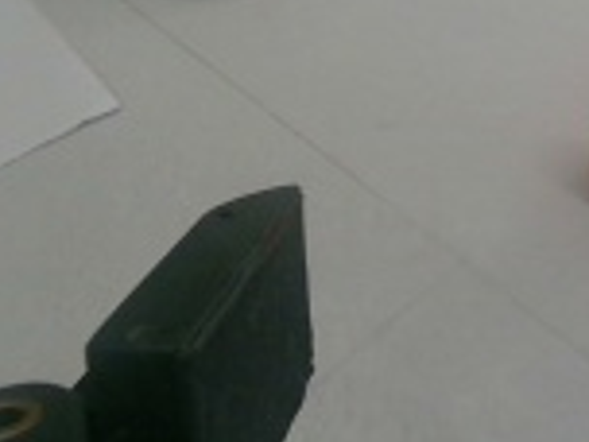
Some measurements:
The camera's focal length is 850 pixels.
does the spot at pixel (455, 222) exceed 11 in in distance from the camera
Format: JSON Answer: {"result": false}
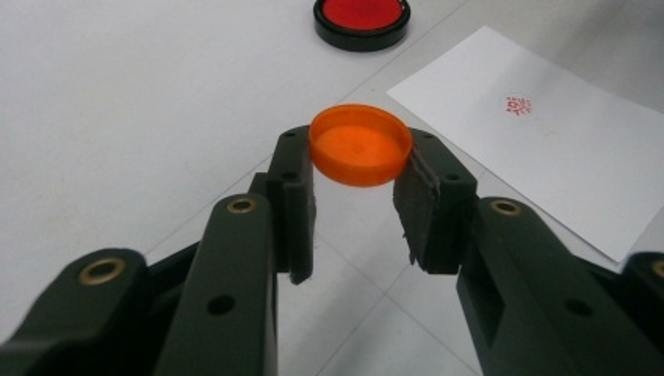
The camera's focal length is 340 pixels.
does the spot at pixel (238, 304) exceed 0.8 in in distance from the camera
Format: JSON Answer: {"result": true}
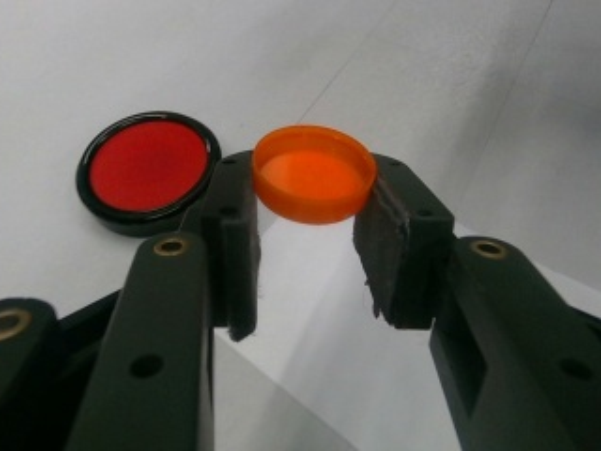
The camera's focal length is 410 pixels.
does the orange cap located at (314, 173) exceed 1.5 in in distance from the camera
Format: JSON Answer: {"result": true}
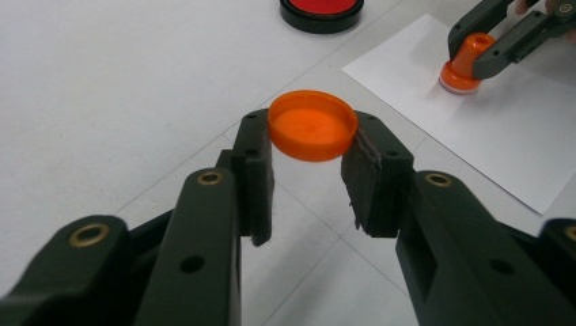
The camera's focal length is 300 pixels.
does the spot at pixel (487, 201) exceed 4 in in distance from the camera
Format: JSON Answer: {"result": true}
